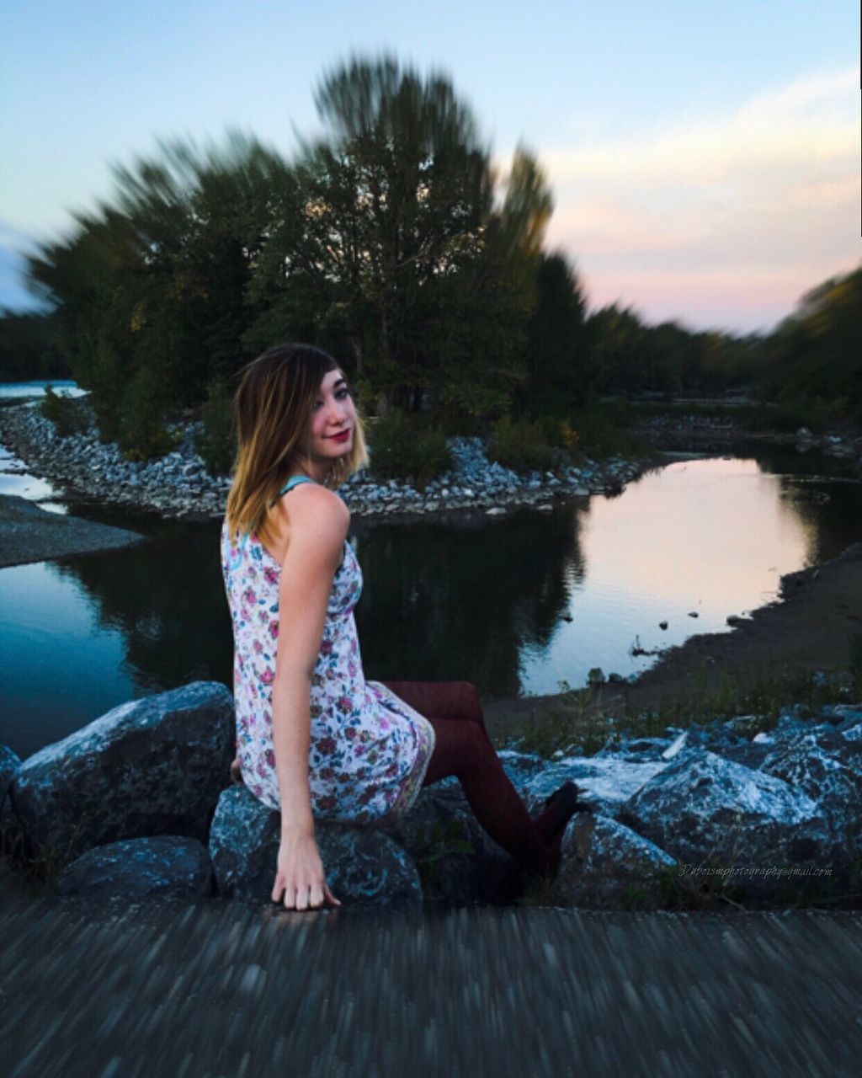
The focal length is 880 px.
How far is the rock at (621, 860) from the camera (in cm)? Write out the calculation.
Edges: (559, 865), (675, 865)
Real span ≈ 29.6 cm
Span in pixels = 675 - 559 = 116 px
Distance = focal length × real span / span in pixels = 880 × 29.6 / 116 = 224.6 cm
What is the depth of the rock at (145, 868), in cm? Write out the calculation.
Edges: (64, 870), (211, 868)
Real span ≈ 37.4 cm
Span in pixels = √((211 - 64)² + (870 - 868)²) = 147 px
Distance = focal length × real span / span in pixels = 880 × 37.4 / 147 = 223.9 cm
